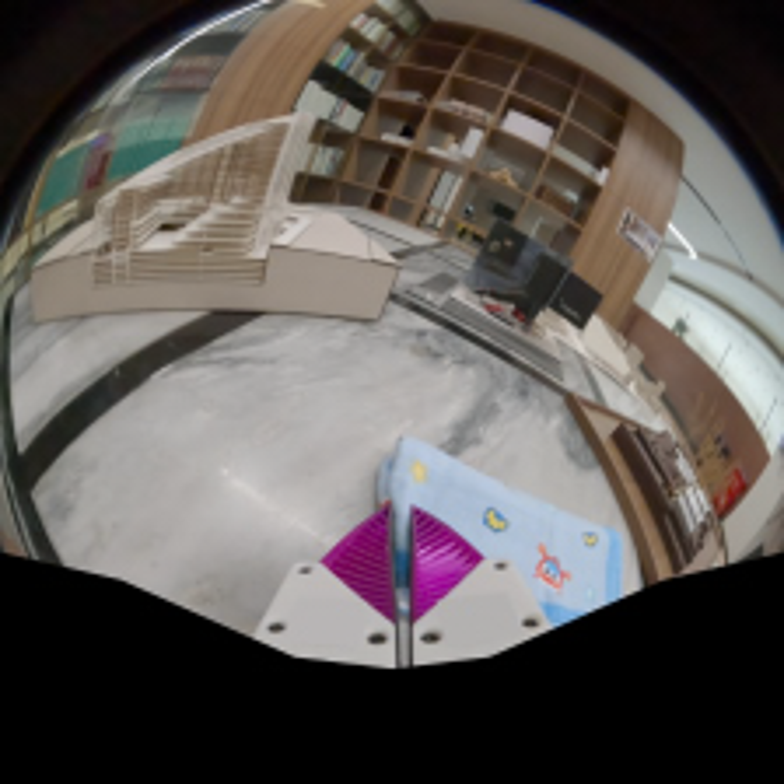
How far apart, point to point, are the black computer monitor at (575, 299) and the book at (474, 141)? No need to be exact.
91 inches
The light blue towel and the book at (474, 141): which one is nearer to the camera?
the light blue towel
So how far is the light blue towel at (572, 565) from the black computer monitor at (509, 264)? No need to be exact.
27 inches
